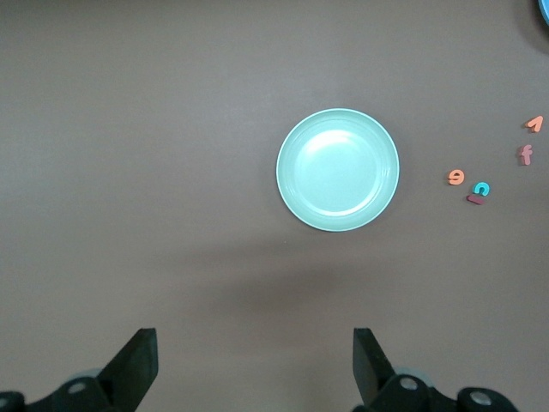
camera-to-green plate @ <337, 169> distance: 555 mm
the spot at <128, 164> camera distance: 559 mm
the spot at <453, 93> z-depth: 543 mm
